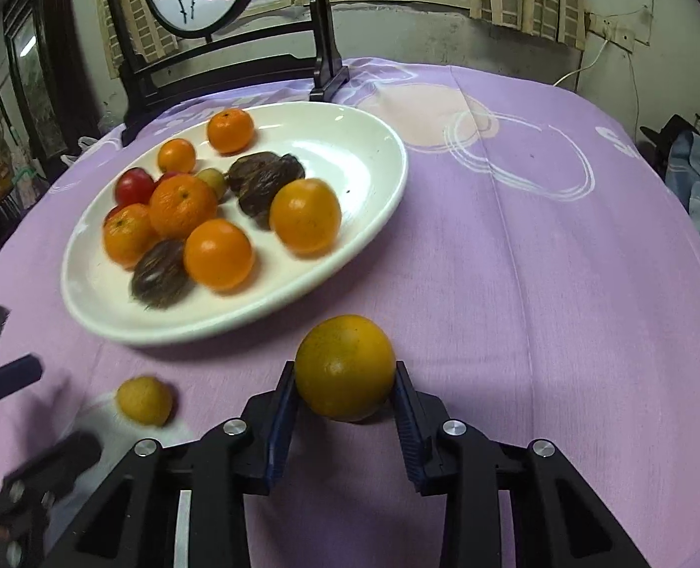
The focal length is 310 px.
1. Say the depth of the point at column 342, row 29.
The camera is 71.8 cm from the point at column 342, row 29.
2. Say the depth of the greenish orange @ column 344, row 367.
The camera is 9.7 cm from the greenish orange @ column 344, row 367.
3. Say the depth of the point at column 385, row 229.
The camera is 18.1 cm from the point at column 385, row 229.
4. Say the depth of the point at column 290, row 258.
The camera is 16.3 cm from the point at column 290, row 258.
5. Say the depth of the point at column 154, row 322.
The camera is 13.9 cm from the point at column 154, row 322.
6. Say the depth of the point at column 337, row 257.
The camera is 12.1 cm from the point at column 337, row 257.
